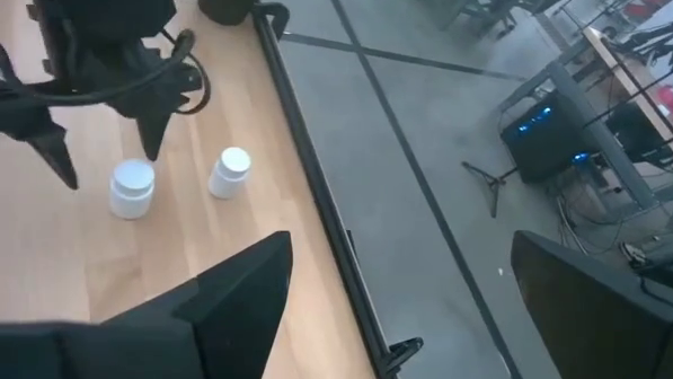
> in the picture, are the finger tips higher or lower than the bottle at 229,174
lower
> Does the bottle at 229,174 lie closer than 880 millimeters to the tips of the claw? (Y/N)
Y
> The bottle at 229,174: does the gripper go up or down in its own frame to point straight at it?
down
